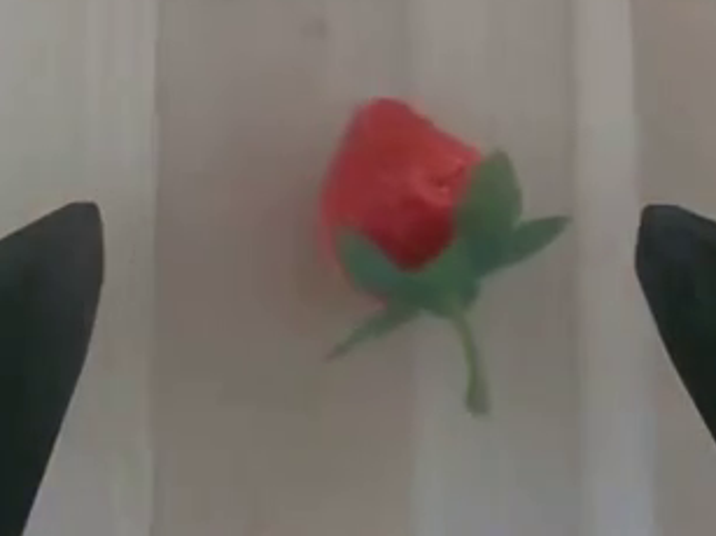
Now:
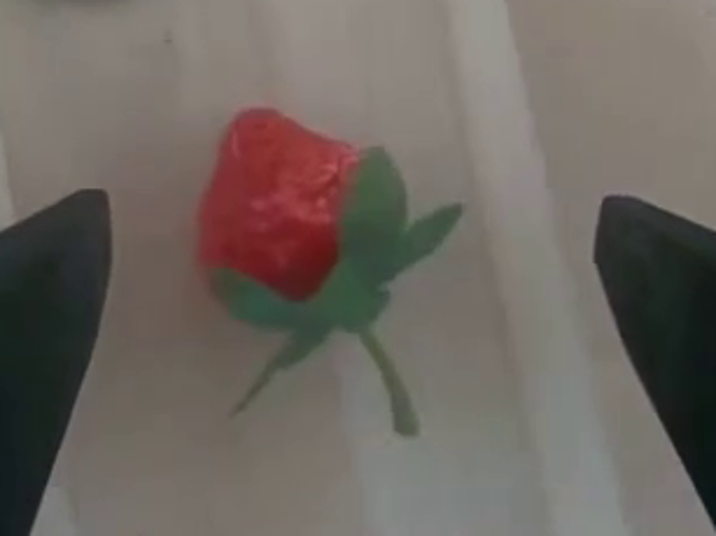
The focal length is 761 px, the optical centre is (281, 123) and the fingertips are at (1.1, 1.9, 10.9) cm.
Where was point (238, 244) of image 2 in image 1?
[363, 210]
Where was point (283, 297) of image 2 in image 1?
[395, 264]
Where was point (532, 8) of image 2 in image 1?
[656, 47]
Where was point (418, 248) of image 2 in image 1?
[520, 249]
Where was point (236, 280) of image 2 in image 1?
[356, 242]
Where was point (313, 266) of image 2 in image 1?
[429, 241]
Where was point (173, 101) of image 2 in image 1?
[318, 80]
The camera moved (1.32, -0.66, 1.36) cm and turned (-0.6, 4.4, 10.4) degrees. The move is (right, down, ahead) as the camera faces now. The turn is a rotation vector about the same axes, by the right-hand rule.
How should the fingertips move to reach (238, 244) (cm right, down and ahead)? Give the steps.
Match in image 1: (363, 210)
Lens distortion: small
Without the rotation = (363, 210) rotated by (0.6, -4.4, -10.4) degrees = (318, 191)
Shift in x = 318 − 238 = 80 px
Pixels from centre = 318 − 281 = 37 px
Depth = (focal length × move right − pixels from centre × move ahead) ÷ shift = (761 × 1.32 − 37 × 1.36) ÷ 80 = (1004.52 − 50.32) ÷ 80 = 954.2 ÷ 80 = 11.9 cm
Right of the camera = (x − centre x) × depth ÷ focal length = (238 − 281) × 11.9 ÷ 761 = -0.7 cm
Down from the camera = (y − centre y) × depth ÷ focal length = (244 − 123) × 11.9 ÷ 761 = 1.9 cm
From the fingertips = (right, down, depth) − fingertips = (-0.7, 1.9, 11.9) − (1.1, 1.9, 10.9) = (-1.8, 0.0, 1.0) cm
Would the fingertips close on that exact spot? maybe
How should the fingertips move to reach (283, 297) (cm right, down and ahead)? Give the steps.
Match in image 1: (395, 264)
Lens distortion: small
Without the rotation = (395, 264) rotated by (0.6, -4.4, -10.4) degrees = (358, 237)
Shift in x = 358 − 283 = 75 px
Pixels from centre = 358 − 281 = 77 px
Depth = (focal length × move right − pixels from centre × move ahead) ÷ shift = (761 × 1.32 − 77 × 1.36) ÷ 75 = (1004.52 − 104.72) ÷ 75 = 899.8 ÷ 75 = 12.0 cm
Right of the camera = (x − centre x) × depth ÷ focal length = (283 − 281) × 12.0 ÷ 761 = 0.0 cm
Down from the camera = (y − centre y) × depth ÷ focal length = (297 − 123) × 12.0 ÷ 761 = 2.7 cm
From the fingertips = (right, down, depth) − fingertips = (0.0, 2.7, 12.0) − (1.1, 1.9, 10.9) = (-1.1, 0.8, 1.1) cm
Would the fingertips close on that exact spot? maybe
